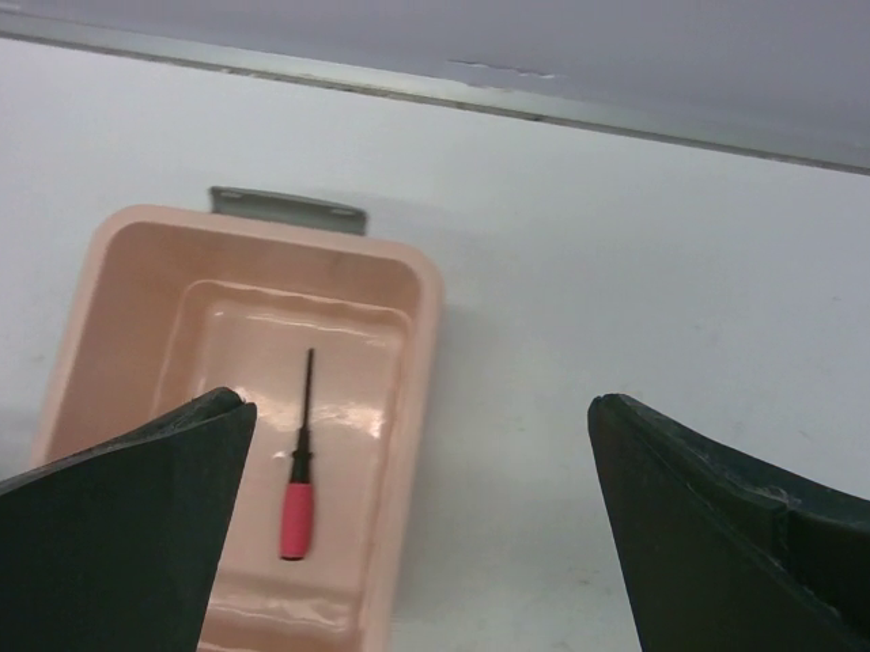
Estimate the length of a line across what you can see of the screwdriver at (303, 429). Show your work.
True size ~ 16.1 cm
Opposite edges: (294, 560), (309, 349)
Size in pixels = sqrt((309 - 294)**2 + (560 - 349)**2) = 212 px
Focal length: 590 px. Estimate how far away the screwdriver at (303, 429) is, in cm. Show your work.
Distance from the camera = focal length * true size / size in pixels = 590 * 16.1 / 212 = 44.8 cm
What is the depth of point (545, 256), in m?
0.51
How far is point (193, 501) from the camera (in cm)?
11.2
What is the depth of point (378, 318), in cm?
46.8
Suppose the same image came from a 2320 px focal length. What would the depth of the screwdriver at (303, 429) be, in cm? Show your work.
Distance from the camera = focal length * true size / size in pixels = 2320 * 16.1 / 212 = 176.2 cm
